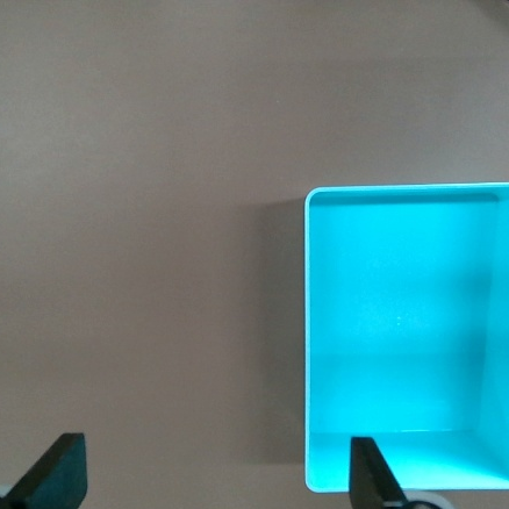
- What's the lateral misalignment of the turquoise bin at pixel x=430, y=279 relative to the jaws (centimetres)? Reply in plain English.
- It's 22.5 cm right.
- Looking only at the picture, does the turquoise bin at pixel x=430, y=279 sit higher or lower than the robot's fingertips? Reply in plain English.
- The turquoise bin at pixel x=430, y=279 is higher in the picture.
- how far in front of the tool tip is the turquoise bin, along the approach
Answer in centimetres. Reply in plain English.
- Roughly 36.7 cm.
